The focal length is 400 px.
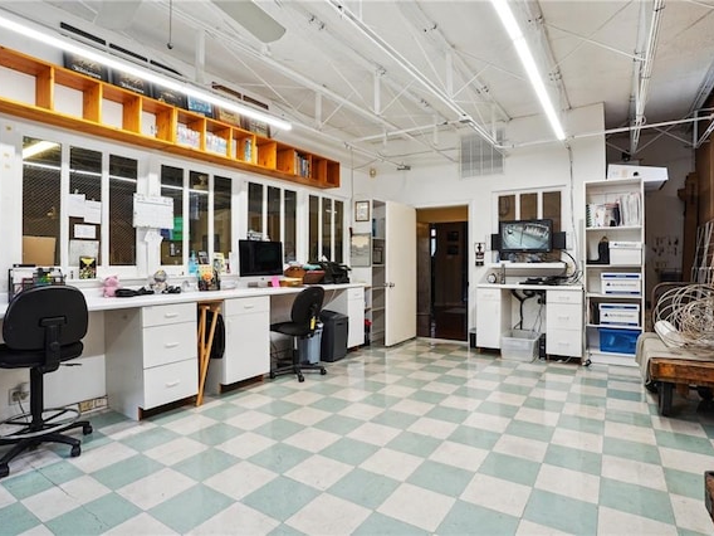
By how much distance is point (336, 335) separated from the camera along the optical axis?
16.8 feet

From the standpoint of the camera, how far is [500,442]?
281cm

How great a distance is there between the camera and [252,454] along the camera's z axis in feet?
8.71

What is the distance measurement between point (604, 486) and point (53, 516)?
290cm

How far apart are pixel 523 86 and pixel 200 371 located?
4.77 metres

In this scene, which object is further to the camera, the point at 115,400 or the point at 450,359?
the point at 450,359

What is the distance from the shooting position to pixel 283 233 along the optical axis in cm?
538

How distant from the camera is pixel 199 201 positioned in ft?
14.3

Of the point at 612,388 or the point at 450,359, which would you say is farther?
the point at 450,359

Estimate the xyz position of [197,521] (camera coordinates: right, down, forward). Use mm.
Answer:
(-769, 1227, 1974)

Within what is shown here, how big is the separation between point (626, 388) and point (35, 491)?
4.84 metres

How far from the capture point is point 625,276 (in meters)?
4.96

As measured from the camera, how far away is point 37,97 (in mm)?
3146

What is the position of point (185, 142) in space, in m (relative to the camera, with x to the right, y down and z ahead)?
(-1.65, -1.21, 3.93)

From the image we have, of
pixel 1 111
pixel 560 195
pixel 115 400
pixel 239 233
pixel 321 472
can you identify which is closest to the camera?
pixel 321 472

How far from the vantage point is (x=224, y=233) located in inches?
182

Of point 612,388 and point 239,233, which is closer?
point 612,388

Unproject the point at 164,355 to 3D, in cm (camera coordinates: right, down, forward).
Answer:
(-156, 71, 331)

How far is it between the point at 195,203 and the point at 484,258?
4088 millimetres

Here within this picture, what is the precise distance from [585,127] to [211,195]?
4901mm

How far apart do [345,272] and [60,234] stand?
3223 mm

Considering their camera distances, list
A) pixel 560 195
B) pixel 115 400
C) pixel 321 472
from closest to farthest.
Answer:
pixel 321 472 → pixel 115 400 → pixel 560 195

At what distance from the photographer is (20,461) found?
261cm
